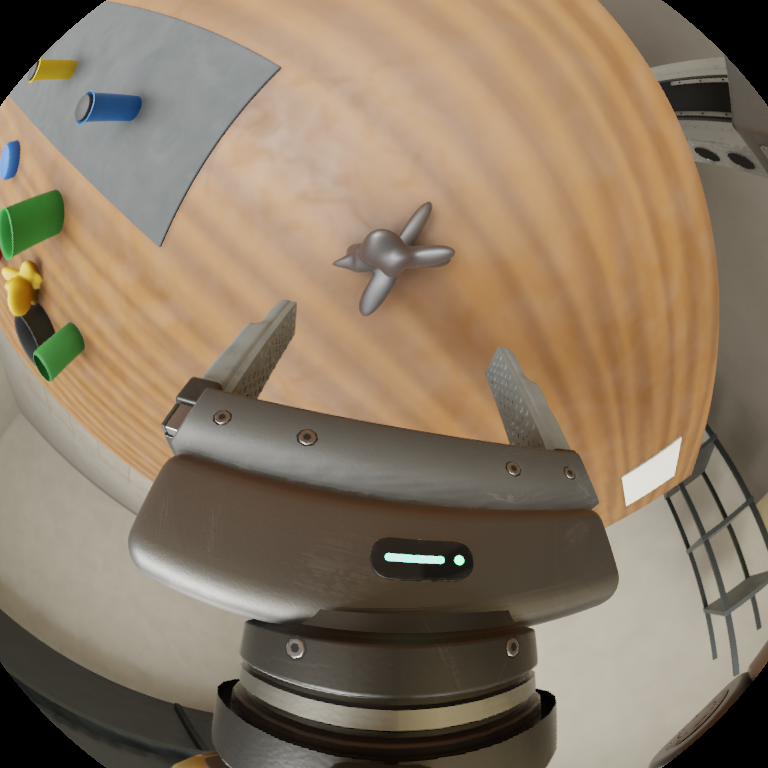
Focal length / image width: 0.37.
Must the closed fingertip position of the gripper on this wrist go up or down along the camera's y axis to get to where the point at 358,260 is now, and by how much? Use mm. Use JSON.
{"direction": "up", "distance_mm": 62}

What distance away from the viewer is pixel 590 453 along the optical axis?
1.194 ft

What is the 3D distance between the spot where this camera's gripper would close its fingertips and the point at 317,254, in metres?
0.120

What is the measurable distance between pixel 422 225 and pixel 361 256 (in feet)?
0.176

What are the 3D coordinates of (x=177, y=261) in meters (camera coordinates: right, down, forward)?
(-0.202, -0.120, 0.211)

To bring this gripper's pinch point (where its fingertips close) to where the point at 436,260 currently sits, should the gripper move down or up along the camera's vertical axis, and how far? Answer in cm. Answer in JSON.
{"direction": "up", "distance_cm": 5.6}

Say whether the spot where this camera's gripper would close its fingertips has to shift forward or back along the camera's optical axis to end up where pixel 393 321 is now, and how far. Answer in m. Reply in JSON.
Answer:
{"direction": "forward", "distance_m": 0.099}

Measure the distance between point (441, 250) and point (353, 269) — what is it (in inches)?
2.69

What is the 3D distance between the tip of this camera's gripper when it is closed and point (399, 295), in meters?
0.098

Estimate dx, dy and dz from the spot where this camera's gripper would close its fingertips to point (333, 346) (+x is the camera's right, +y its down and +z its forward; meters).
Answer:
(-0.056, -0.011, 0.118)

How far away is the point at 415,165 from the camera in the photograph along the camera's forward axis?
166mm

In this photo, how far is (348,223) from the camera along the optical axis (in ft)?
0.647

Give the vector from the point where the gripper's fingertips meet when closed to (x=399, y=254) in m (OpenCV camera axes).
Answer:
(0.002, -0.056, 0.014)

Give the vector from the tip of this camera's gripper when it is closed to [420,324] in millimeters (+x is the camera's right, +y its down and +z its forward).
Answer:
(25, -29, 100)

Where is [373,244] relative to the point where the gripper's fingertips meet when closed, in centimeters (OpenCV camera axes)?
(-1.4, -5.8, 0.6)

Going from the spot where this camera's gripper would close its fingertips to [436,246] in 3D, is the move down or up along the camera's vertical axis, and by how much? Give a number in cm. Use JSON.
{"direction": "up", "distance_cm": 6.3}

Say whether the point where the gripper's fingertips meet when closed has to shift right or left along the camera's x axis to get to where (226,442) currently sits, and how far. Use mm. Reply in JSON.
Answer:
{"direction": "left", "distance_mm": 41}

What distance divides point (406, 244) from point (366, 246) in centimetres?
4.2

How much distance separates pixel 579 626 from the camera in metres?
1.260

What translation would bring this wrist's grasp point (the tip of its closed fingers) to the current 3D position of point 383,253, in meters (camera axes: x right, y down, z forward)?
(-0.008, -0.056, 0.013)
